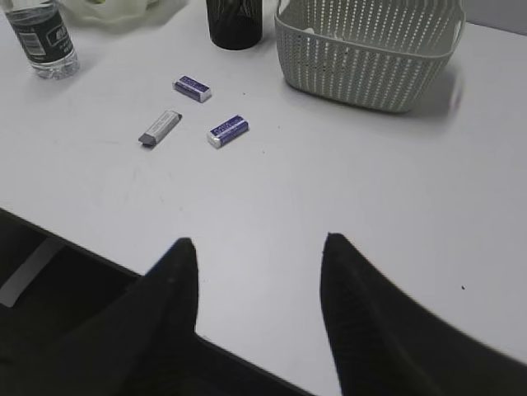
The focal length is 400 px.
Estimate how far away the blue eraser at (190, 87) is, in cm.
52.2
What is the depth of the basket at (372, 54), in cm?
44.0
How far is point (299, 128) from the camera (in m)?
0.477
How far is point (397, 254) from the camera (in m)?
0.373
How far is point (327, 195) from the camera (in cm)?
41.5
